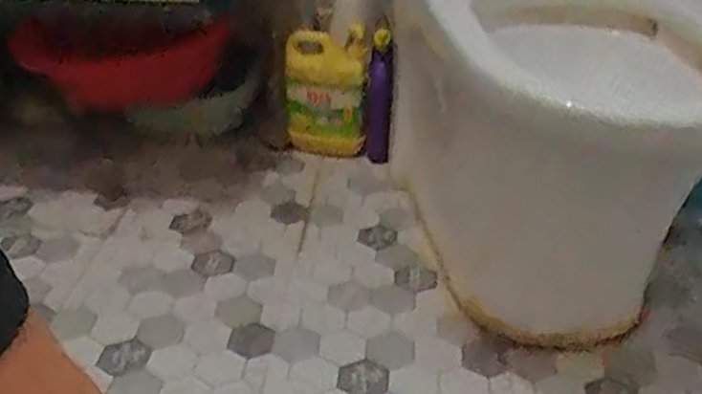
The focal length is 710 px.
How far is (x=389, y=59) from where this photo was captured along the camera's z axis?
1225mm

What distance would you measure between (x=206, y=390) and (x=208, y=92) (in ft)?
2.24

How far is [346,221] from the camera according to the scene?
1.19m

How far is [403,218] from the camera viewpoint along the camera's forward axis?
1184 millimetres

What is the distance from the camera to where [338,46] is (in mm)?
1318

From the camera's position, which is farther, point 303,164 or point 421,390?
point 303,164

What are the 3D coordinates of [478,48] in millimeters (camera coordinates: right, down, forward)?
(143, -167, 798)

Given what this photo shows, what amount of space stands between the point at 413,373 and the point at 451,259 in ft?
0.87

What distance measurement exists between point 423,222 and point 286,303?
0.942ft

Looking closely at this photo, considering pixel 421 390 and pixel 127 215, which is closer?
pixel 421 390

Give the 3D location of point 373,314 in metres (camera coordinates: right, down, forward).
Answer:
(0.031, 0.161, 0.978)

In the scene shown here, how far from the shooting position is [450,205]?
1.13 m

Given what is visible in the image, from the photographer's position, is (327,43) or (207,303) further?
(327,43)

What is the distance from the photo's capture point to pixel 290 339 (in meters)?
0.95

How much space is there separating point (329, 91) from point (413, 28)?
24.4 centimetres

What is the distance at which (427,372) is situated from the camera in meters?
0.90

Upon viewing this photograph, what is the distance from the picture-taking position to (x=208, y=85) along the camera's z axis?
1373mm

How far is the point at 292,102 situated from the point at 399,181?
249mm

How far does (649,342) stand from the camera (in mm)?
940

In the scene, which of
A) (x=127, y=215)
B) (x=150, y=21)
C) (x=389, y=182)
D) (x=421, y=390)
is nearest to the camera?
(x=421, y=390)

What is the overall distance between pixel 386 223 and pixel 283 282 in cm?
22.2

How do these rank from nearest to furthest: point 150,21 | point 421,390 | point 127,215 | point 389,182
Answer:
point 421,390 → point 150,21 → point 127,215 → point 389,182

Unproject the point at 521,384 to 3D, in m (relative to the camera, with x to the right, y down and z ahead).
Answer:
(0.212, 0.234, 0.884)
